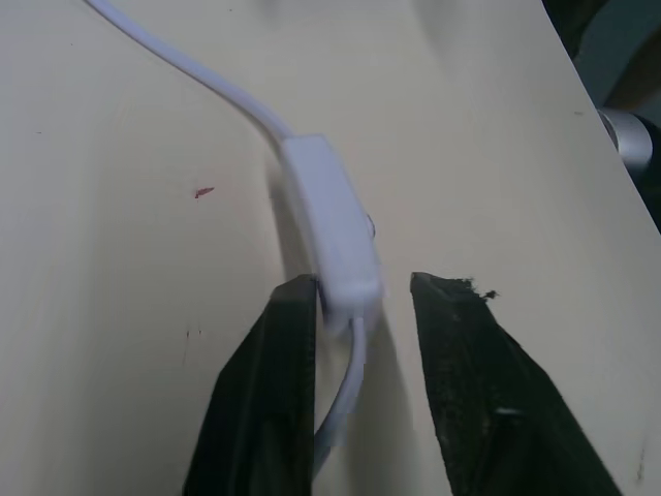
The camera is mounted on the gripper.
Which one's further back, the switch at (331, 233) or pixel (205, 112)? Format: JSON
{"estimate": "pixel (205, 112)"}
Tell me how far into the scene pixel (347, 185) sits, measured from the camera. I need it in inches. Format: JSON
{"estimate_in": 4}
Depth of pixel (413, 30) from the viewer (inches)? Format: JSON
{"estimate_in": 7}
